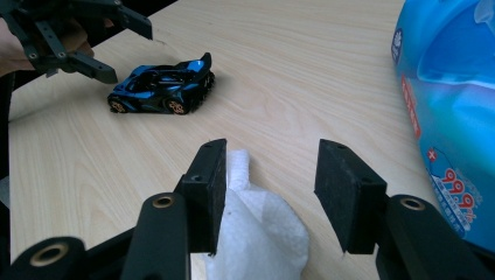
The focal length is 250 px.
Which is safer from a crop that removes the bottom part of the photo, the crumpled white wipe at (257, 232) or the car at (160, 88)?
the car
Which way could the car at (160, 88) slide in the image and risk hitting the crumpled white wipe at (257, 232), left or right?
right
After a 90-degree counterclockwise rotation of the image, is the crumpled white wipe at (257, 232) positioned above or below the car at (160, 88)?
above
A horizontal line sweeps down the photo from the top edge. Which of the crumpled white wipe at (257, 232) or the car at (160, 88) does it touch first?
the car
